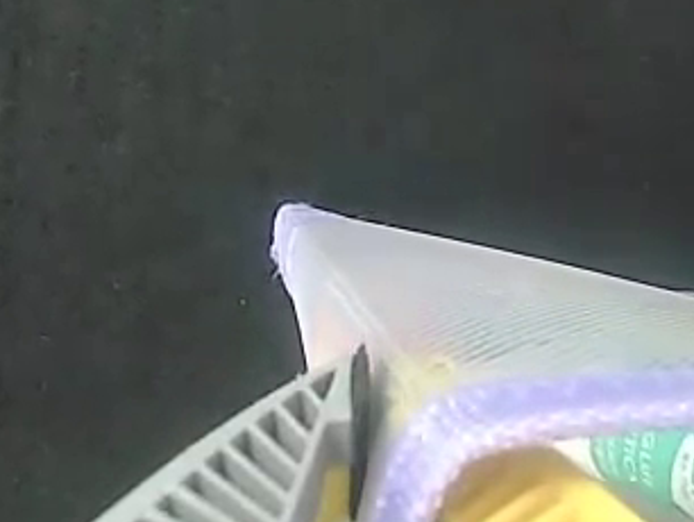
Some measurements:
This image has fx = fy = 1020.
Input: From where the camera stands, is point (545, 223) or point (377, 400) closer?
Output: Point (377, 400), by the look of it.
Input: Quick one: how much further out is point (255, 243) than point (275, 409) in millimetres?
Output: 210 millimetres behind.
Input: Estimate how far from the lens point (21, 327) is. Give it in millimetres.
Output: 330 millimetres, roughly.
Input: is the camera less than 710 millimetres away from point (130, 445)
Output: Yes.
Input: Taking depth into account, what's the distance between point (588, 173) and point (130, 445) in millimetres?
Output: About 165 millimetres, straight-line.
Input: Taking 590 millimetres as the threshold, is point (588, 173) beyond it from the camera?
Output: No.
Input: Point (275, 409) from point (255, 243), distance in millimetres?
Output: Estimated: 213 millimetres.
